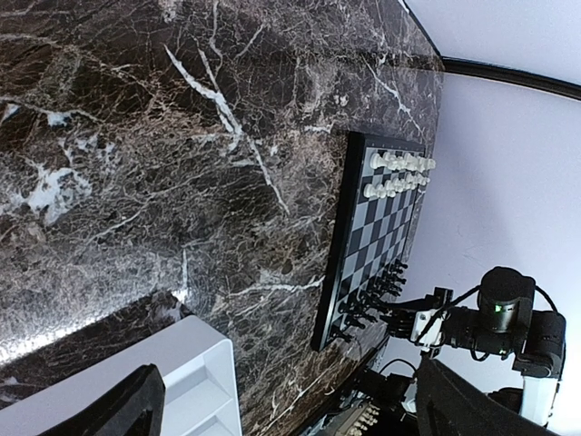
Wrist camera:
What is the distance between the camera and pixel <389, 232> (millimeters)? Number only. 464
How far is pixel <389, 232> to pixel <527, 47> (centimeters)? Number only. 44.8
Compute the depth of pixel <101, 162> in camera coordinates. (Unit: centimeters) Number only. 13.6
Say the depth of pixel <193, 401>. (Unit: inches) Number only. 8.7
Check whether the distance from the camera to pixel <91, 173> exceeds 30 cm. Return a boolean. False
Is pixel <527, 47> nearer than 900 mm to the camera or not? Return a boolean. True
